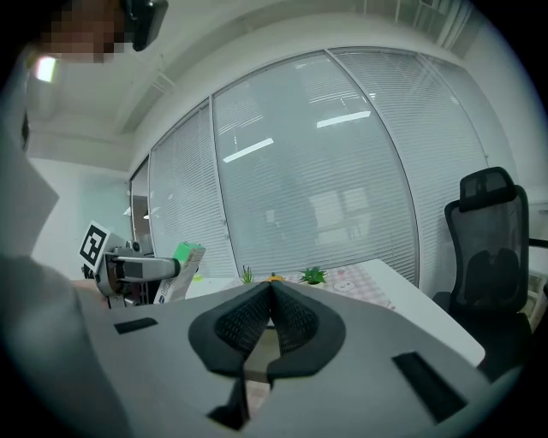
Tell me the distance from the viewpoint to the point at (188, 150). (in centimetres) Depth: 94.3 cm.
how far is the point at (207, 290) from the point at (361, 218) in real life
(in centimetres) 91.1 cm or so.
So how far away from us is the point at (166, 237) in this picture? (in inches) Its depth is about 40.0 in.
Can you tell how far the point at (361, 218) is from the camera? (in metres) Looks like 0.574 m.
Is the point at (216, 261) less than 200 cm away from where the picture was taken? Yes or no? yes
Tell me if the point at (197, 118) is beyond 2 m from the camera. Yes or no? no
